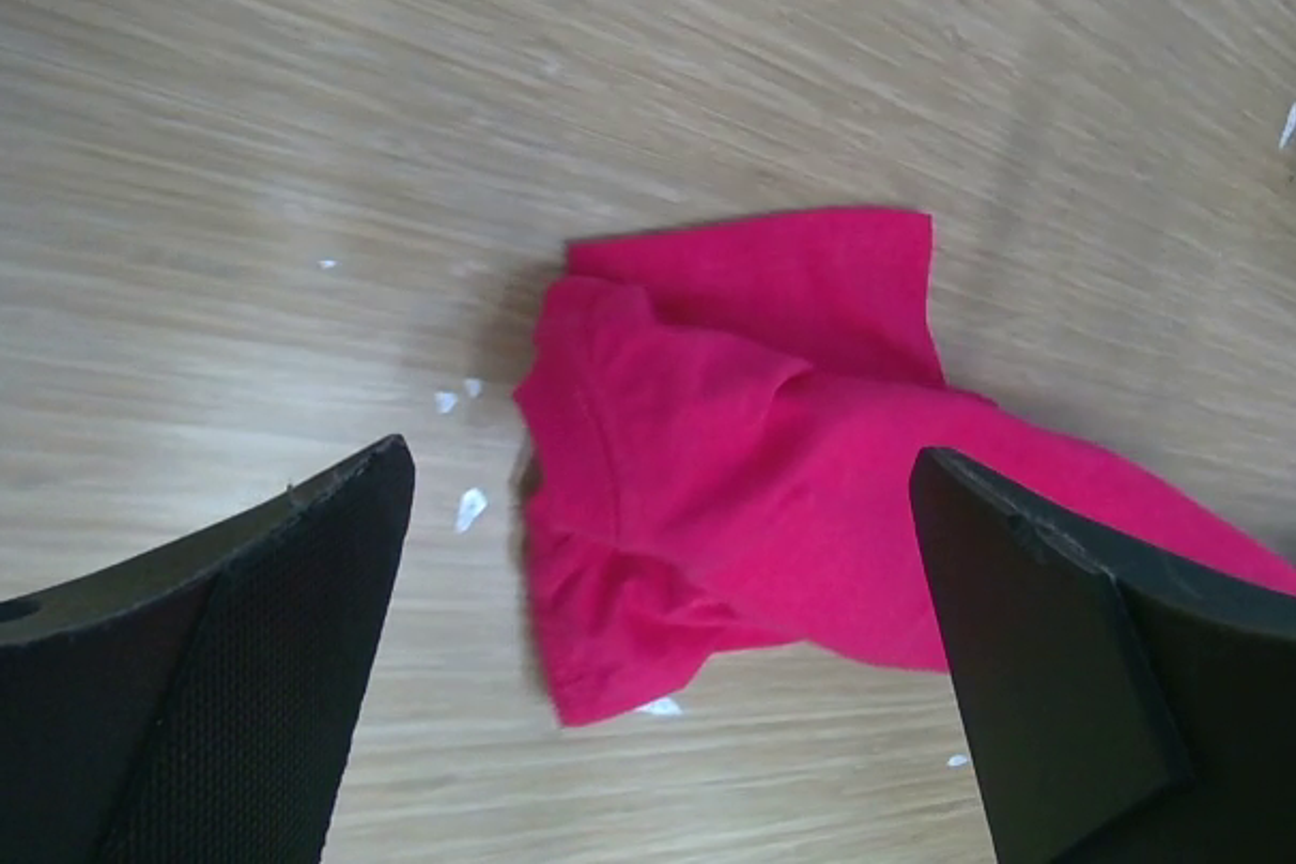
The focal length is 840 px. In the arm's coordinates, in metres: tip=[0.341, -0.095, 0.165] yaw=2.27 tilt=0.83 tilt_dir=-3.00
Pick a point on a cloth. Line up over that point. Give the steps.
Cloth: at (734, 394)
Where the gripper would land: (441, 329)
Gap right in the image ≈ 0.076 m
Gap up in the image ≈ -0.018 m
Image right, in the arm's axes = (cos(yaw), sin(yaw)) = (cos(2.27), sin(2.27)) = (-0.644, 0.765)
Image up, in the arm's axes = (-sin(yaw), cos(yaw)) = (-0.765, -0.644)
Move = gap right × image right + gap up × image up = 0.076 × (-0.644, 0.765) + (-0.018) × (-0.765, -0.644) = (-0.035, 0.070) m
Goal = tip + move = (0.341, -0.095) + (-0.035, 0.070) = (0.306, -0.025) m
Length of the move = √((-0.035)² + 0.070²) = 0.078 m
Lined up already (within 0.02 m)? 0.078 ≥ 0.02, so no
